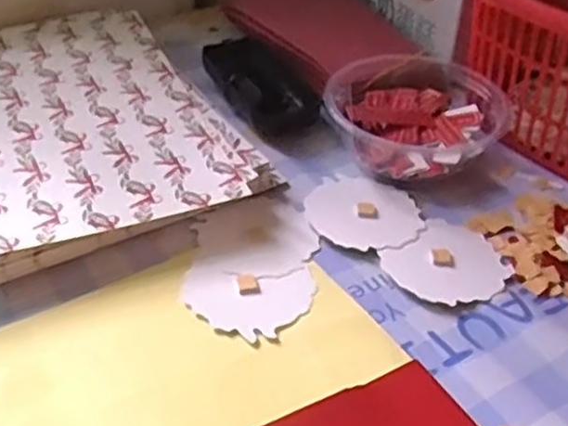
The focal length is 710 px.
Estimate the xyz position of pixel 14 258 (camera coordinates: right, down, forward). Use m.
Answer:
(-0.140, 0.024, 0.365)

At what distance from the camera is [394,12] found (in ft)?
1.920

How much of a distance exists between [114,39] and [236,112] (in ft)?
0.392

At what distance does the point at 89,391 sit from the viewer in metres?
0.328

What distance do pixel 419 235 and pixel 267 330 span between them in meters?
0.115

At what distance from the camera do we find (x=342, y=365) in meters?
0.345

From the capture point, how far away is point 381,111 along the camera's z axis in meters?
0.478

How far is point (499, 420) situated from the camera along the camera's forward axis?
0.324 metres

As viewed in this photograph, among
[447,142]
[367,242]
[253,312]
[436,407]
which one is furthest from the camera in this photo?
[447,142]

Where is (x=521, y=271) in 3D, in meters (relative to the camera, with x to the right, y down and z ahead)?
(0.132, 0.032, 0.398)

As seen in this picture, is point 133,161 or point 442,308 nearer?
point 442,308

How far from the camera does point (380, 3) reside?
597 millimetres

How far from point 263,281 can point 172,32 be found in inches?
12.70

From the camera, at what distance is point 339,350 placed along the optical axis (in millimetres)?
353

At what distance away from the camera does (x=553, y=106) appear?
1.479ft

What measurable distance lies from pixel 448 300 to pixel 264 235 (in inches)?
4.34

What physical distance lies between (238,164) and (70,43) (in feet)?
0.666

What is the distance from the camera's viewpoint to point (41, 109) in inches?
18.29

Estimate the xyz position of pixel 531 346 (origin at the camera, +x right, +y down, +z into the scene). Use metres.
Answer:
(0.123, 0.066, 0.356)

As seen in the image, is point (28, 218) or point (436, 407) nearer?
point (436, 407)

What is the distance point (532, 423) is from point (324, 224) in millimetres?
157

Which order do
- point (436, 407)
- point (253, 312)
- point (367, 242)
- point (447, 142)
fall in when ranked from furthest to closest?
point (447, 142) > point (367, 242) > point (253, 312) > point (436, 407)
